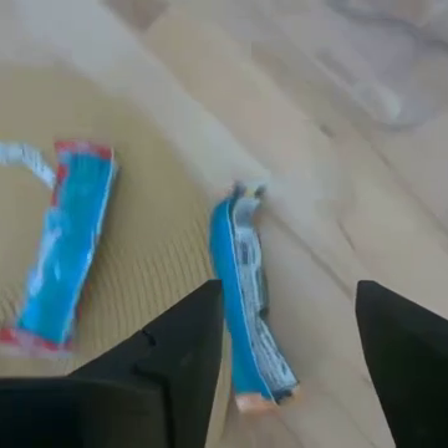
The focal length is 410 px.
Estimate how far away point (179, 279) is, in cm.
25.0
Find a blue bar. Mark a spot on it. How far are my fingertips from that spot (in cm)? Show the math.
Where the fingertips would meet: pixel (292, 295), depth ≈ 10.9 cm
Blue bar: pixel (249, 298), depth ≈ 22.4 cm
Forward = object depth − fingertip depth = 22.4 − 10.9 = 11.5 cm
Right of the fingertips ≈ -1.3 cm
Down from the fingertips ≈ 2.1 cm
Distance = √(forward² + right² + down²) = √(11.5² + (-1.3)² + 2.1²) = 11.8 cm
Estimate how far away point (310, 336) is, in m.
0.241
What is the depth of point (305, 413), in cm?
23.5
